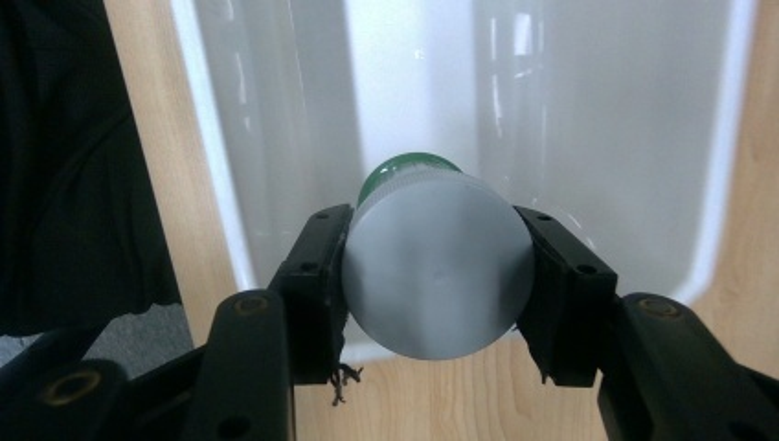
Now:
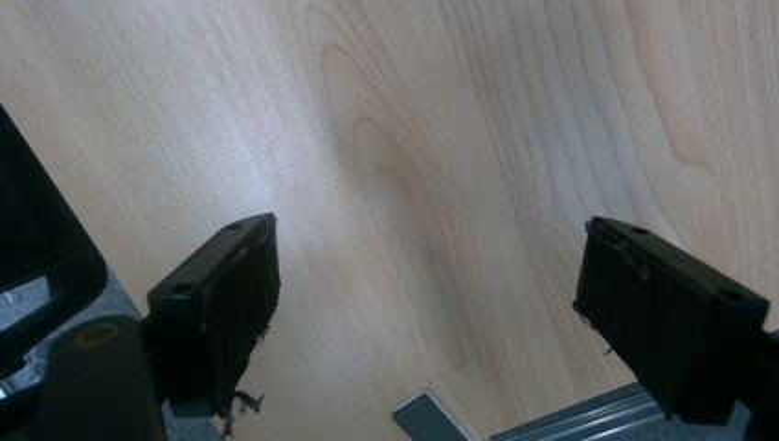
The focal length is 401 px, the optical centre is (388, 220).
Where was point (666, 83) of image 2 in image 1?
[520, 378]
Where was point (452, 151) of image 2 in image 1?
[408, 382]
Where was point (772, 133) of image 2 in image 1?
[562, 410]
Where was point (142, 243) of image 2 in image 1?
hidden
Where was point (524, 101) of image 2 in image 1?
[450, 369]
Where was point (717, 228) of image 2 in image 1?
out of view
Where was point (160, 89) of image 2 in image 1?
hidden
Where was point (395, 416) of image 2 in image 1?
out of view
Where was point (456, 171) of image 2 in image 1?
[407, 391]
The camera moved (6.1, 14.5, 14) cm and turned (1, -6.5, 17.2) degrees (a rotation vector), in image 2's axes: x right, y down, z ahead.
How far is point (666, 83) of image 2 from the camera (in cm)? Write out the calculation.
In image 1: (520, 378)
Lens distortion: small
Without the rotation = (520, 378) rotated by (-1, 6.5, -17.2) degrees = (618, 339)
Parallax in y = 339 - 83 = 256 px
Pixels from centre = 339 - 220 = 119 px
Depth = (focal length * move down - pixels from centre * move ahead) / parallax = (401 * 14.5 - 119 * 14) / 256 = (5814.5 - 1666) / 256 = 4148.5 / 256 = 16.2 cm
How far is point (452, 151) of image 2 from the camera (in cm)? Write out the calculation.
In image 1: (408, 382)
Lens distortion: small
Without the rotation = (408, 382) rotated by (-1, 6.5, -17.2) degrees = (503, 373)
Parallax in y = 373 - 151 = 222 px
Pixels from centre = 373 - 220 = 153 px
Depth = (focal length * move down - pixels from centre * move ahead) / parallax = (401 * 14.5 - 153 * 14) / 222 = (5814.5 - 2142) / 222 = 3672.5 / 222 = 16.5 cm
